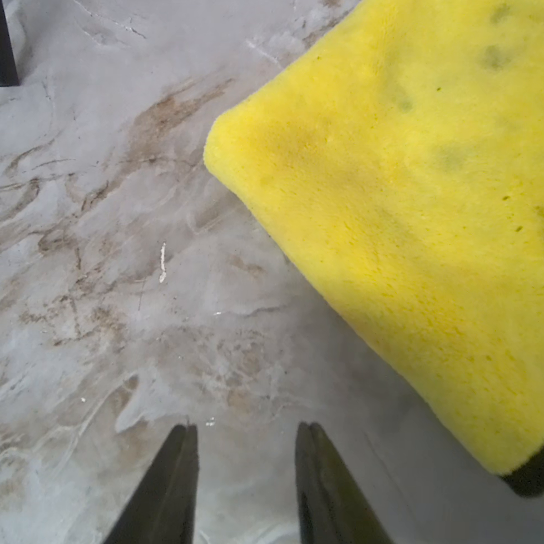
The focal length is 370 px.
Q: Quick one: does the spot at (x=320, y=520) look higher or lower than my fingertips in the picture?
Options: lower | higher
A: lower
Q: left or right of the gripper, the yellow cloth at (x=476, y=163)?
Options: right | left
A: right
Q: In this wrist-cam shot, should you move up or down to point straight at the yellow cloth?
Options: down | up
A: up
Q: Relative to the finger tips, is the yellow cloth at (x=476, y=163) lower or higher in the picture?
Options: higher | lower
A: higher
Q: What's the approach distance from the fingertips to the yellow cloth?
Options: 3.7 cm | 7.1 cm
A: 7.1 cm
